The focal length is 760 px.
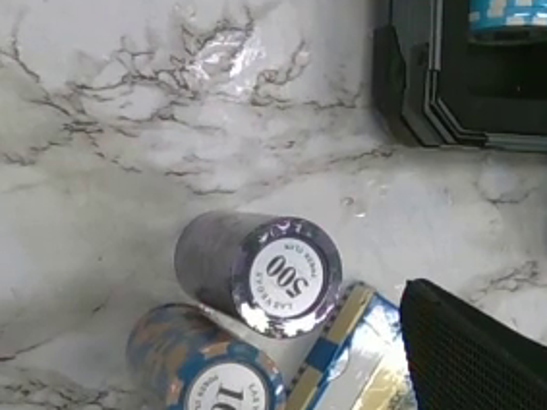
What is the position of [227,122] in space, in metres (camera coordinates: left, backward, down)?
(0.019, -0.308, -0.033)

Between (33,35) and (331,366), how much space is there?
17.3 cm

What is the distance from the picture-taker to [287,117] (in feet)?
1.041

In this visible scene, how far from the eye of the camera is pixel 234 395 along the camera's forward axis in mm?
243

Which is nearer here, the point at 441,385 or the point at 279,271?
the point at 441,385

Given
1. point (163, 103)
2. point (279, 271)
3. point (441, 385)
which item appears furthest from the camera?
point (163, 103)

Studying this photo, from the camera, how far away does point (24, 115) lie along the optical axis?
0.911 feet

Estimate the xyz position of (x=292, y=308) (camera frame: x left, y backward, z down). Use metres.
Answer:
(-0.006, -0.249, 0.034)

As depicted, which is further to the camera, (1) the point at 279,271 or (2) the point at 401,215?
(2) the point at 401,215

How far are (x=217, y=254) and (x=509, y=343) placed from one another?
0.154 metres

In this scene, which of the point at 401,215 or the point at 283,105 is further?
the point at 401,215

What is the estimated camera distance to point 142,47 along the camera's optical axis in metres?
0.293

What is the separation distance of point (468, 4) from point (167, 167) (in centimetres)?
13.0

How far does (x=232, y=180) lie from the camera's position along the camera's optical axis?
1.016 feet

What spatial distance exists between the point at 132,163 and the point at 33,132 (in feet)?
0.130

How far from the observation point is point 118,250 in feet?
0.962

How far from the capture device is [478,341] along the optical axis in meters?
0.111

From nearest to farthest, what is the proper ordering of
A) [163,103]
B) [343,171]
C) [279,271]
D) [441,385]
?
1. [441,385]
2. [279,271]
3. [163,103]
4. [343,171]

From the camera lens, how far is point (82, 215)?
287 mm

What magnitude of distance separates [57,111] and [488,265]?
0.205 meters

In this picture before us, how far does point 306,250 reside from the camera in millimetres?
250

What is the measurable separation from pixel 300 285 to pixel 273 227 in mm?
22

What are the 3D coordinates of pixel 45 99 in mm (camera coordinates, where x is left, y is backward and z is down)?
(87, -280, -40)
